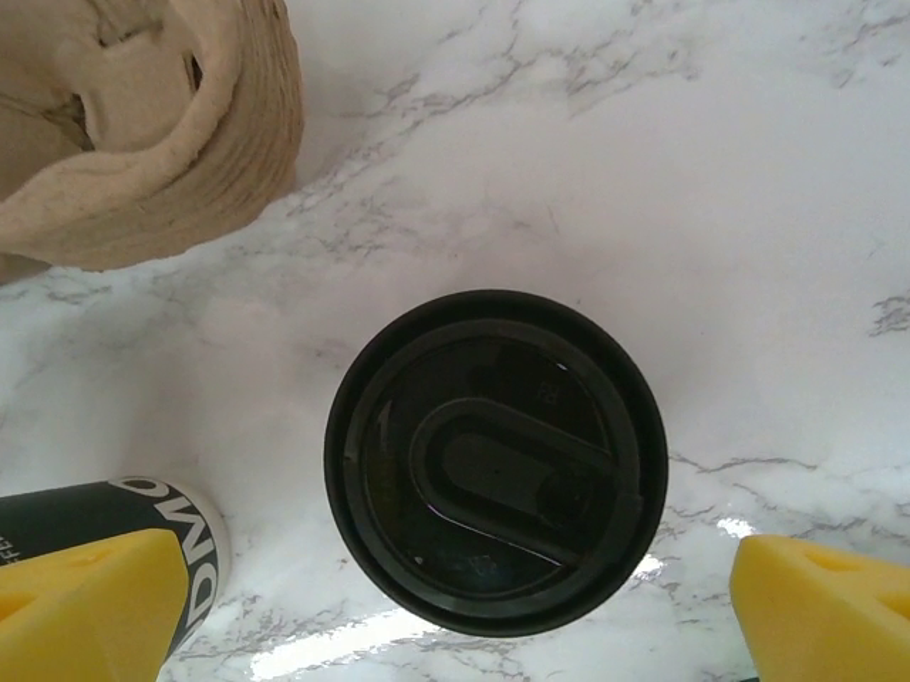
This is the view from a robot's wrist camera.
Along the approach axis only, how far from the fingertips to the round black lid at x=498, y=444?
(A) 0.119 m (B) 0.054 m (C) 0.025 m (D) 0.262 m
(B)
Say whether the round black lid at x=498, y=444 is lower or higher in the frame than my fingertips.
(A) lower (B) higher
(B)
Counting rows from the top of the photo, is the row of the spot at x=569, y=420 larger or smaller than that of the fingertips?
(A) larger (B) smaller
(B)
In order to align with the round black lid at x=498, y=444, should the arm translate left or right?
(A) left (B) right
(B)
